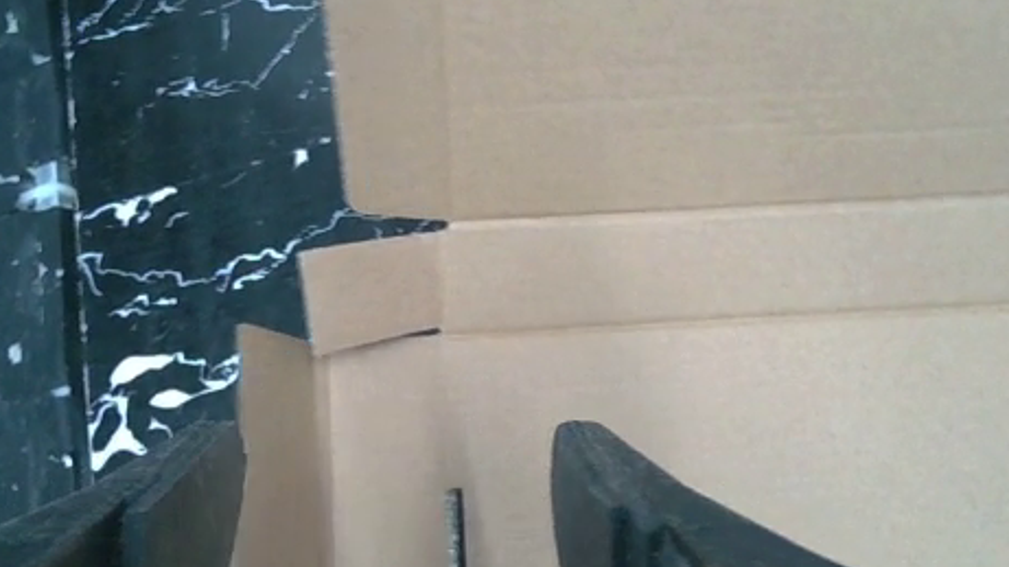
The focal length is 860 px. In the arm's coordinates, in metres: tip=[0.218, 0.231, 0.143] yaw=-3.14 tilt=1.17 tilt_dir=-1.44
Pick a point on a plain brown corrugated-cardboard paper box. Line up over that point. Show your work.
Plain brown corrugated-cardboard paper box: pixel (754, 93)
Where the gripper would land: (515, 500)
Error right in the picture ≈ 0.072 m
Error up in the picture ≈ 0.087 m
Picture right, in the arm's axes = (cos(yaw), sin(yaw)) = (cos(-3.14), sin(-3.14)) = (-1.000, -0.002)
Picture up, in the arm's axes = (-sin(yaw), cos(yaw)) = (0.002, -1.000)
Move = error right * picture right + error up * picture up = 0.072 * (-1.000, -0.002) + 0.087 * (0.002, -1.000) = (-0.072, -0.087) m
Target = tip + move = (0.218, 0.231) + (-0.072, -0.087) = (0.146, 0.144) m
Length of the move = sqrt((-0.072)^2 + (-0.087)^2) = 0.113 m
Lined up before the move (within 0.02 m)? 0.113 >= 0.02, so no
